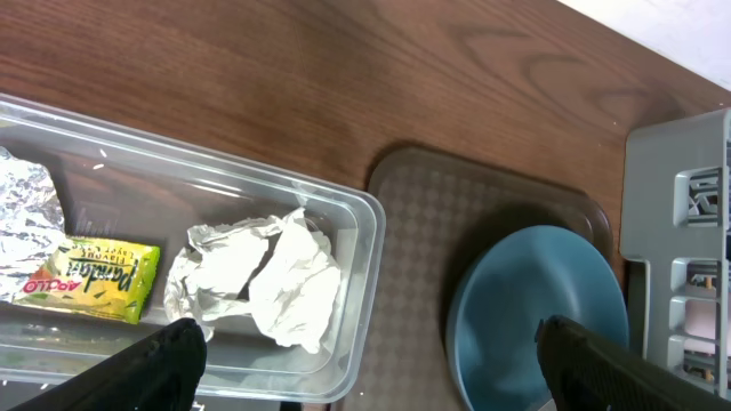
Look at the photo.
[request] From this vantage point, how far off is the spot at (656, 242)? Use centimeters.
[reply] 41.1 cm, roughly.
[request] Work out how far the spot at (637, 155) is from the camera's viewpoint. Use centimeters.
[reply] Depth: 45.4 cm.
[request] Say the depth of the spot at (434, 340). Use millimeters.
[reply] Depth: 354 mm.
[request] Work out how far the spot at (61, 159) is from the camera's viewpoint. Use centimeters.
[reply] Estimated at 27.1 cm.
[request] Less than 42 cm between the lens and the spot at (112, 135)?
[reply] Yes
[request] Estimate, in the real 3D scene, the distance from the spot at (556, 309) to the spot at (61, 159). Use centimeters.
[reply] Roughly 47.0 cm in a straight line.
